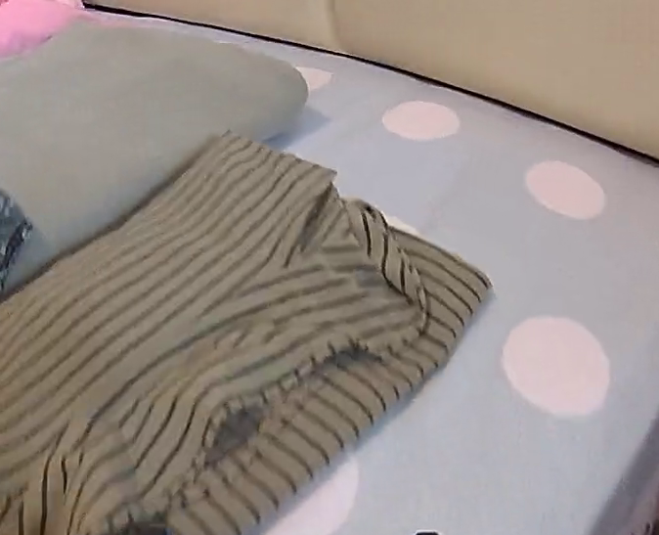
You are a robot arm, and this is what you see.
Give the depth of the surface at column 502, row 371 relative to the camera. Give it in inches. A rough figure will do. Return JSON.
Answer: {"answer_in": 17}
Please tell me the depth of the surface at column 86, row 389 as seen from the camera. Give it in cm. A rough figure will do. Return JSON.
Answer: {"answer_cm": 36}
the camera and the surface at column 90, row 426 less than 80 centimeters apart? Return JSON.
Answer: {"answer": true}
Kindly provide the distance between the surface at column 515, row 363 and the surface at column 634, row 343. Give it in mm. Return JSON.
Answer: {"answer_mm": 87}
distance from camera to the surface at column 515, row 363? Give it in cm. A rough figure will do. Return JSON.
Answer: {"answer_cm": 42}
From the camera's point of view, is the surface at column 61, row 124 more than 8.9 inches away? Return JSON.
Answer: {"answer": true}
